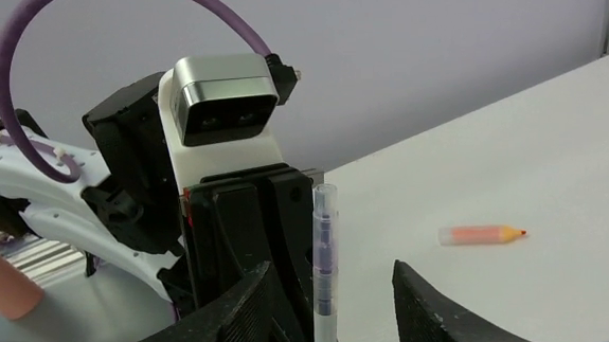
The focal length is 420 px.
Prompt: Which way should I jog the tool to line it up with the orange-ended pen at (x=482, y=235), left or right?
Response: right

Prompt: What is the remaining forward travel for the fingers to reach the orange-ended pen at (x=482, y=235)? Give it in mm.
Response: about 229 mm

